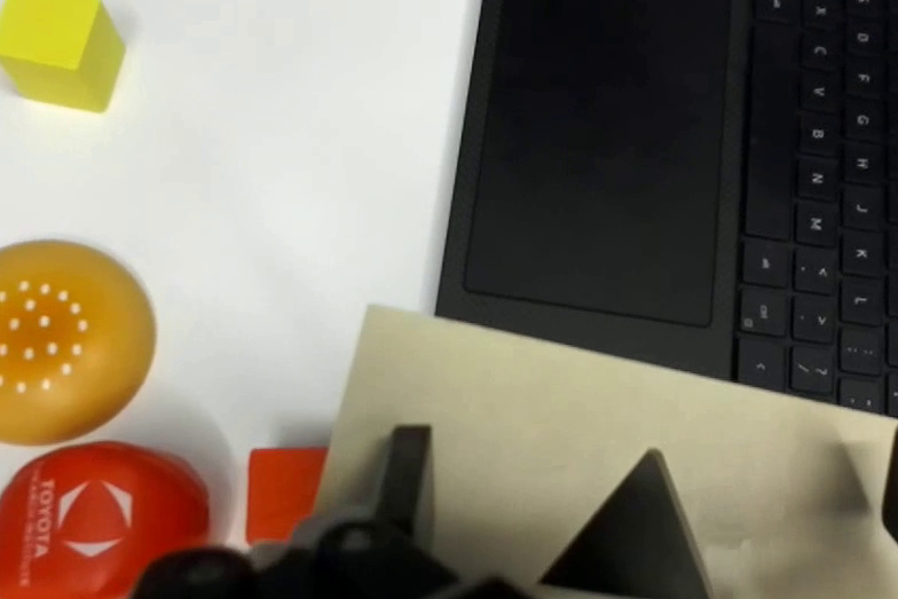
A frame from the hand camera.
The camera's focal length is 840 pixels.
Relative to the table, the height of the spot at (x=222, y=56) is 0.0 cm.
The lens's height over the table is 29.0 cm.
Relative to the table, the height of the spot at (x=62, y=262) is 1.6 cm.
